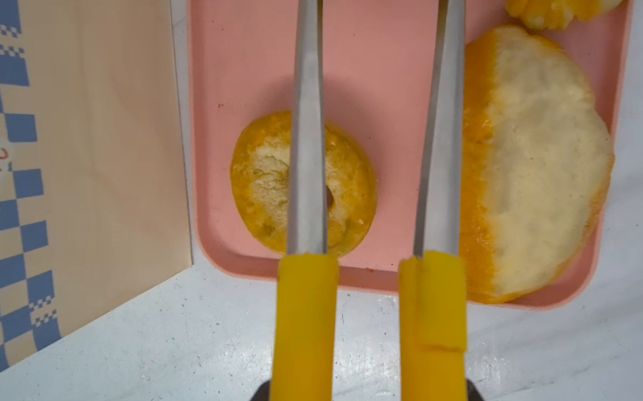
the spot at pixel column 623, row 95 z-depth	20 centimetres
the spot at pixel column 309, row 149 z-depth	8 centimetres
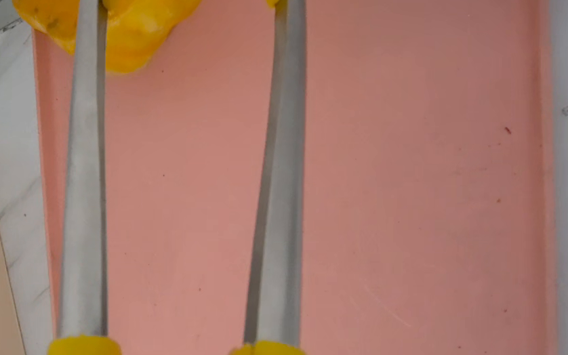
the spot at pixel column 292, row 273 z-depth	8 centimetres
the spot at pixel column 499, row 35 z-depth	22 centimetres
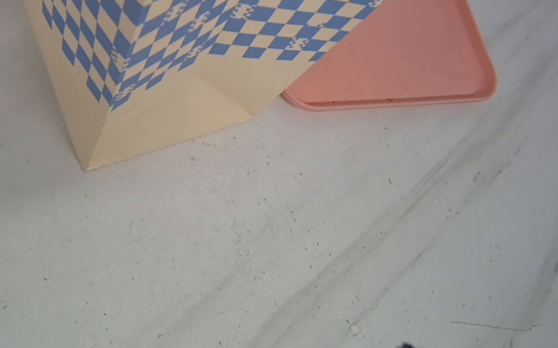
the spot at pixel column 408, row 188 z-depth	45 centimetres
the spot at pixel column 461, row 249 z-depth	46 centimetres
